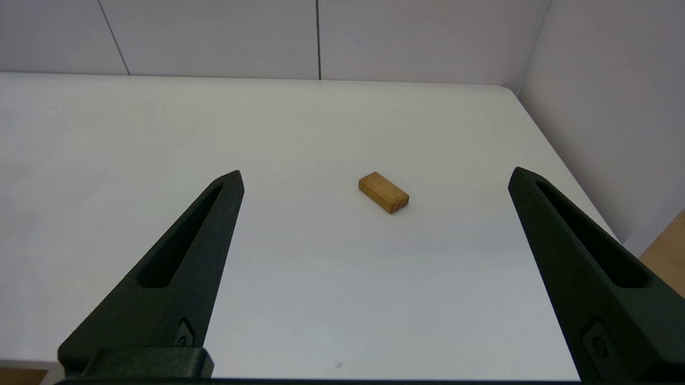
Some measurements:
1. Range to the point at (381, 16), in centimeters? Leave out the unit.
62.8
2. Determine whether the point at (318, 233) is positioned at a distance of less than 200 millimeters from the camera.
no
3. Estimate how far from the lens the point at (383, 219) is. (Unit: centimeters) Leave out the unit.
42.5
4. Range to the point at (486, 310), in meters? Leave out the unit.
0.333
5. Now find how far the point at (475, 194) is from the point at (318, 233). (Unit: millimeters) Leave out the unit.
219
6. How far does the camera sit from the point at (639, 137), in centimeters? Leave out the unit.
41.3
